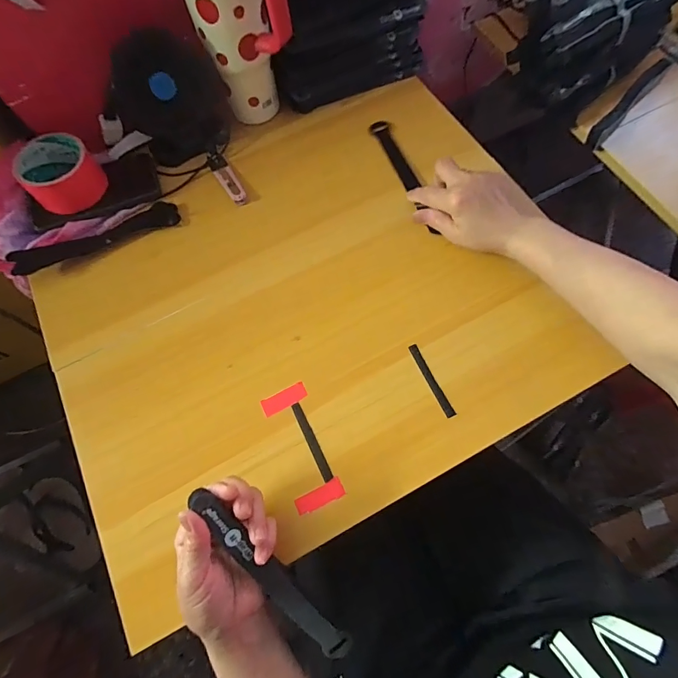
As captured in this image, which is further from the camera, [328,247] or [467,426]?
[328,247]

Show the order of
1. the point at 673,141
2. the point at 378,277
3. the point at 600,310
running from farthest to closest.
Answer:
the point at 673,141 > the point at 378,277 > the point at 600,310

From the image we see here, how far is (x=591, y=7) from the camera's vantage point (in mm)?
488

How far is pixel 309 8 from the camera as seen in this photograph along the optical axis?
557 mm

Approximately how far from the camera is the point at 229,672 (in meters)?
0.322

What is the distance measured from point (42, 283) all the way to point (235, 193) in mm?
264

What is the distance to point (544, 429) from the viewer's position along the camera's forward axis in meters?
0.871

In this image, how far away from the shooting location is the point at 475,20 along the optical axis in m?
0.674

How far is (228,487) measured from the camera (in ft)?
1.059

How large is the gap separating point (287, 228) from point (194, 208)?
0.135 metres

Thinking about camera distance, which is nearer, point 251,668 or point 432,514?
point 251,668

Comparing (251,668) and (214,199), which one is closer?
(251,668)

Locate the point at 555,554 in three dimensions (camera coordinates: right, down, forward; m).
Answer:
(0.252, 0.252, 0.458)

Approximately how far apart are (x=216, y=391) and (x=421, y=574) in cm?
34.2

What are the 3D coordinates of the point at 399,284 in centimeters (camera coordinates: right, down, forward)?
(6.8, -6.1, 44.3)

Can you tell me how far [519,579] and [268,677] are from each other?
30.1cm

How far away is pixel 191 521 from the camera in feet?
0.980

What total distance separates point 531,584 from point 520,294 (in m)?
0.334

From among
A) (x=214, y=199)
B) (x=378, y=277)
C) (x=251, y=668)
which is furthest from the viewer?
(x=214, y=199)

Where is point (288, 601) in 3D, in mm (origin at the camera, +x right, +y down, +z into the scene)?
(-43, 225, 336)

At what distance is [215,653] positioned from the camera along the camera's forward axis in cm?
31.8

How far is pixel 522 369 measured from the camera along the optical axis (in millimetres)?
404

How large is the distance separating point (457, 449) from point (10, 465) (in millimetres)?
1099
